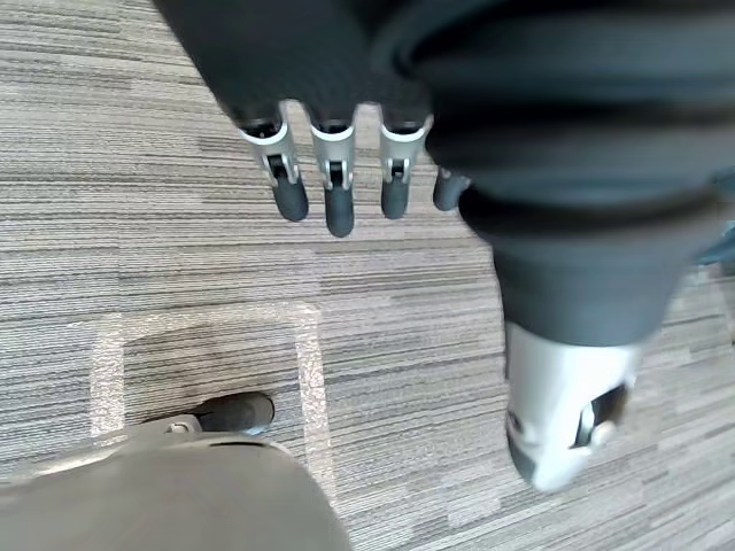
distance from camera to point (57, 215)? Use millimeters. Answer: around 501 mm
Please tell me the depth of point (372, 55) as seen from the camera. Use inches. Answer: around 2.2 in
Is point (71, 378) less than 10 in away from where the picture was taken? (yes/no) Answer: no
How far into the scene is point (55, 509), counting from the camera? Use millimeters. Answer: around 150 mm
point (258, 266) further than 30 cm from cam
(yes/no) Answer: yes
